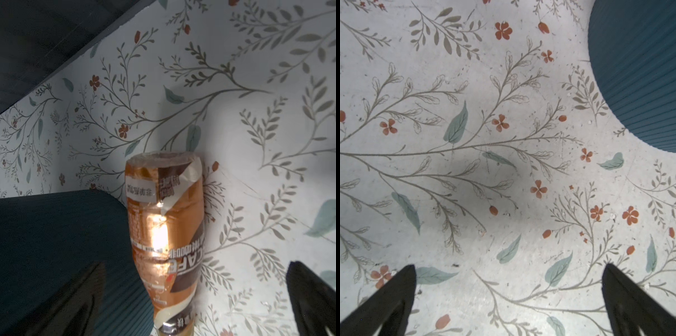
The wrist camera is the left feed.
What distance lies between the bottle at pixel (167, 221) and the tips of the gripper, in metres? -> That's about 0.039 metres.
